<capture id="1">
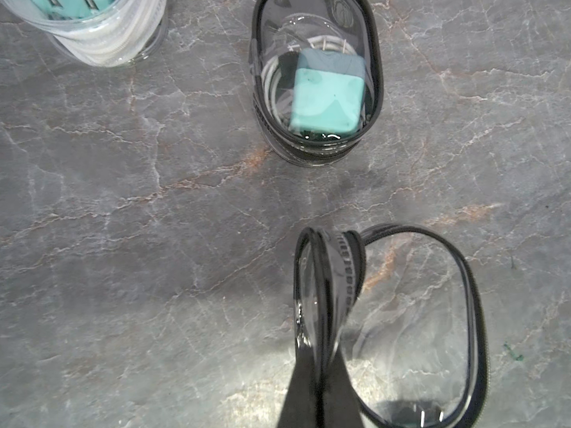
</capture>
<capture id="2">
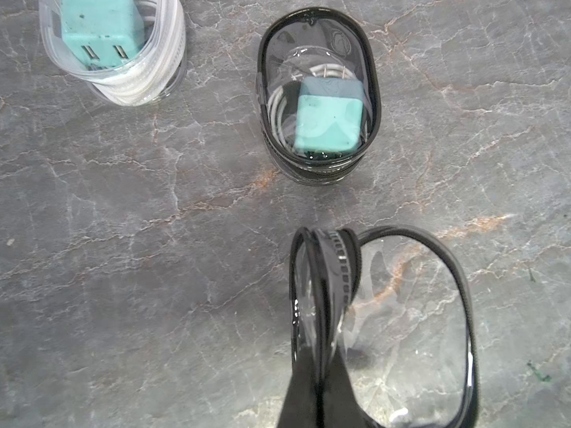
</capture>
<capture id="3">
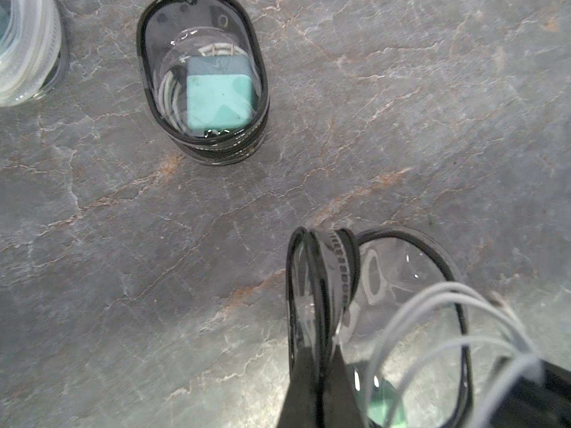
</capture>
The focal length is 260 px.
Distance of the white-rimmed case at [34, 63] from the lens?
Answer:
about 187 millimetres
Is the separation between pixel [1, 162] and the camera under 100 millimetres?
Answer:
nope
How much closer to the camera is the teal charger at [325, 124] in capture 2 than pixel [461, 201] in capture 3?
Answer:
45 millimetres
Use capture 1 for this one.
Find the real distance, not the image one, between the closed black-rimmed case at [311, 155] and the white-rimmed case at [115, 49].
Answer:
about 128 millimetres
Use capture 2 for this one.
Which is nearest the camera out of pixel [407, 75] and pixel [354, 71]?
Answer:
pixel [354, 71]
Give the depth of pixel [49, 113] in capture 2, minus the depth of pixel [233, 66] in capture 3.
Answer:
32 millimetres
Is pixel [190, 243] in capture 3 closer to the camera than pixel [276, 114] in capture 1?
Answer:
nope
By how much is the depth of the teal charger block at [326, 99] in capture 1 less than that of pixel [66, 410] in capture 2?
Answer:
23 millimetres
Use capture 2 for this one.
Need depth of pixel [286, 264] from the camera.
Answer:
about 183 millimetres
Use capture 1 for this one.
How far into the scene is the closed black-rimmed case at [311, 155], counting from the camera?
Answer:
about 159 millimetres
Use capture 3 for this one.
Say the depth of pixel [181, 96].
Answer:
about 177 millimetres
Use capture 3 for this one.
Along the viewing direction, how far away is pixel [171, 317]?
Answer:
about 186 millimetres
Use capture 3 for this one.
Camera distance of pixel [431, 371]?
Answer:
about 181 millimetres
